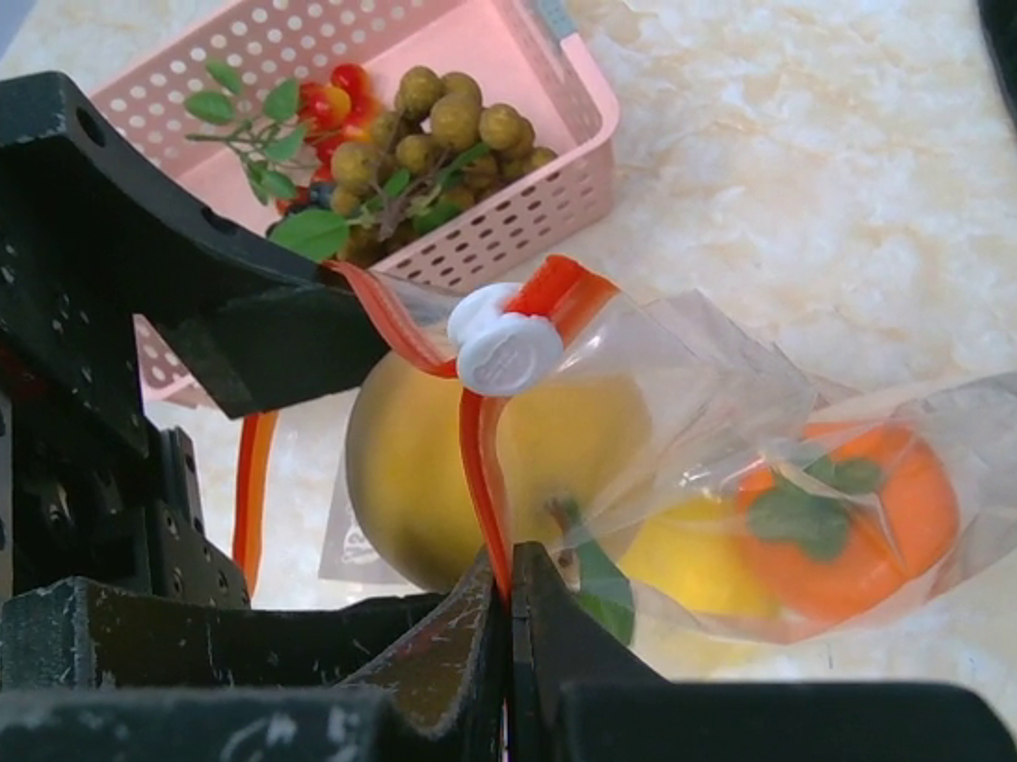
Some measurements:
With respect to the camera, is the white slider moved farther or closer when it's brought to the pink basket at pixel (519, 47)?

Farther.

With the white slider as the fixed target, is the pink basket at pixel (519, 47) moved down or up in the image?

Down.

